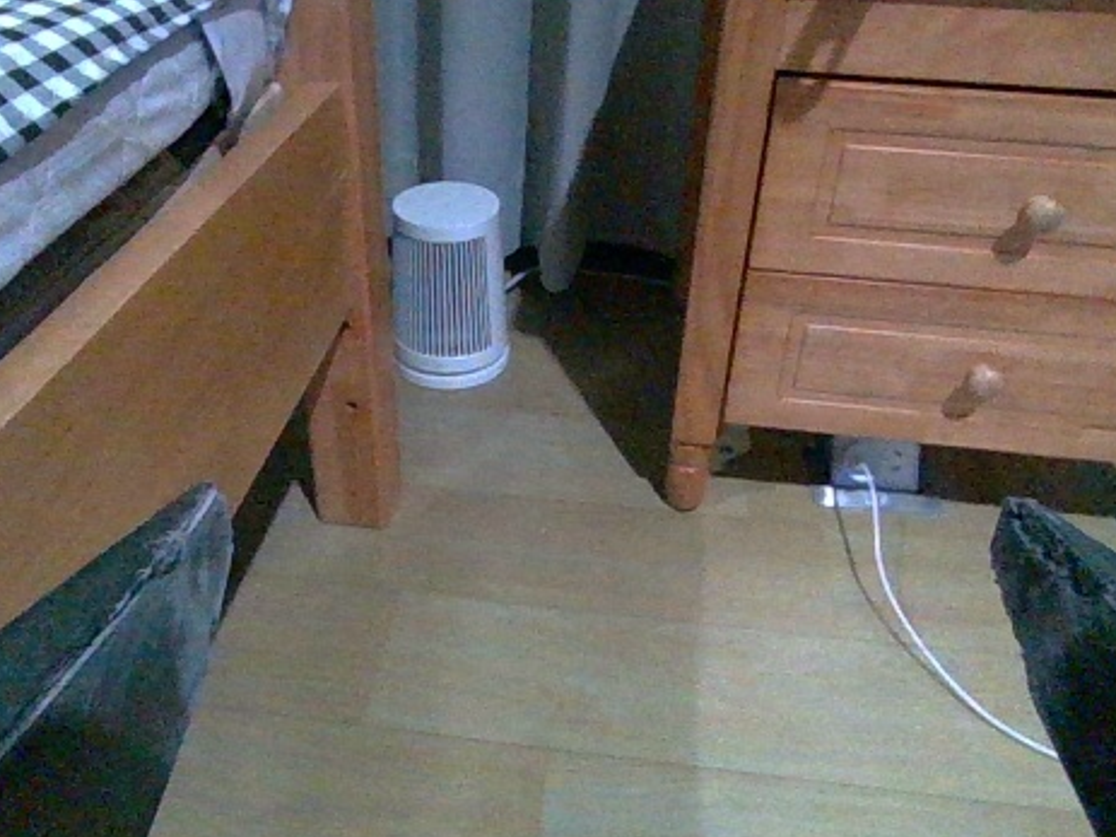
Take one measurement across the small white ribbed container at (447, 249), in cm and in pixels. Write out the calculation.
Physical span ≈ 20.9 cm
Edges: (444, 182), (454, 386)
Span in the image = sqrt((454 - 444)^2 + (386 - 182)^2) = 204 px
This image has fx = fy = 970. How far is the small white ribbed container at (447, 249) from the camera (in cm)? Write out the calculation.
Distance = focal length * physical span / span in the image = 970 * 20.9 / 204 = 99.4 cm
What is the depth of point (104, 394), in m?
0.36
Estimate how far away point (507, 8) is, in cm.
89.8
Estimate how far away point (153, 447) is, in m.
0.40
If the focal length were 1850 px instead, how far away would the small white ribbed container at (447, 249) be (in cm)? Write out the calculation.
Distance = focal length * physical span / span in the image = 1850 * 20.9 / 204 = 189.5 cm
